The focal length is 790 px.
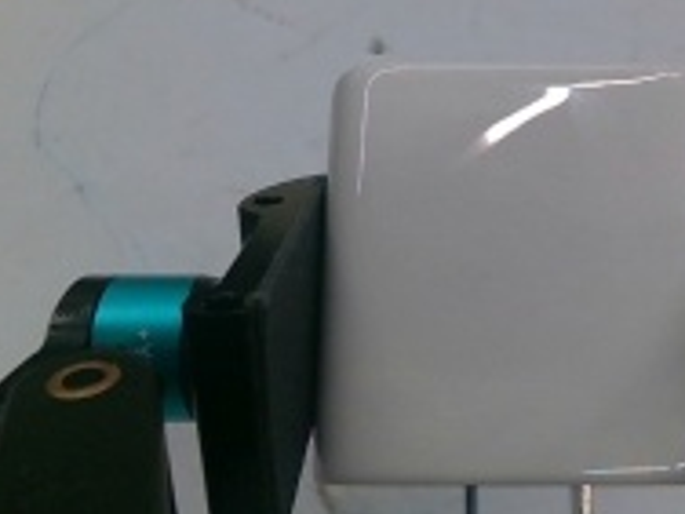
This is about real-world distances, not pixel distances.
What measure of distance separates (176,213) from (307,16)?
0.073 m

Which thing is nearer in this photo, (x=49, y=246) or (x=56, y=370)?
(x=56, y=370)

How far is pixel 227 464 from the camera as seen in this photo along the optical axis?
0.080m

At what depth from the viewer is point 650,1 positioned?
9.01 inches

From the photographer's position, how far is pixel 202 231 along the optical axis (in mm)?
216

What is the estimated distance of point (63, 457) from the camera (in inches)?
2.56

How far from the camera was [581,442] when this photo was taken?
87 mm

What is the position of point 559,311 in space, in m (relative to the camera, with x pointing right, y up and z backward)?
(0.025, -0.006, -0.090)

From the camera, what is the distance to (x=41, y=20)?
25.2cm

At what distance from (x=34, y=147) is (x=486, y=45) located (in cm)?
13.2

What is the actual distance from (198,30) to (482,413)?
7.33 inches

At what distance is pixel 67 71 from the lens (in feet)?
0.796

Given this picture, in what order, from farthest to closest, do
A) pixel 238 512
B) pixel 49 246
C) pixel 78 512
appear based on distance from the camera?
pixel 49 246 → pixel 238 512 → pixel 78 512

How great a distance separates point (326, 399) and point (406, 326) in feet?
0.041

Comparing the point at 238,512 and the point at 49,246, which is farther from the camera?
the point at 49,246

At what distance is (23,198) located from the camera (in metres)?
0.227

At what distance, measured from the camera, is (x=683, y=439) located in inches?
3.39

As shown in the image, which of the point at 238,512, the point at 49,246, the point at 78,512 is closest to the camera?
the point at 78,512

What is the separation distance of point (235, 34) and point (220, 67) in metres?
0.012

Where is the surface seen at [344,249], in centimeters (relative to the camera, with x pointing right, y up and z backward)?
(0.1, 0.1, -9.7)

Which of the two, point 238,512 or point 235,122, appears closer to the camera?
point 238,512

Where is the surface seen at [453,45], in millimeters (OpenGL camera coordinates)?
(33, 63, -231)

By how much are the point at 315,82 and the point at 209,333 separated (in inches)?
6.55
